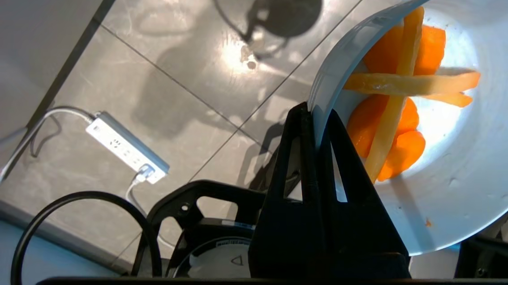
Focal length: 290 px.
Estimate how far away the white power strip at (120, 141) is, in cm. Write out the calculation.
Real size ≈ 20.7 cm
Edges: (94, 120), (164, 176)
Size in pixels = √((164 − 94)² + (176 − 120)²) = 90 px
Depth = focal length × real size ÷ size in pixels = 290 × 20.7 ÷ 90 = 66.7 cm
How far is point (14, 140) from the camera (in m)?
0.571
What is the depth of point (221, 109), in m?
0.698
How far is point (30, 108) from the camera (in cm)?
53.6
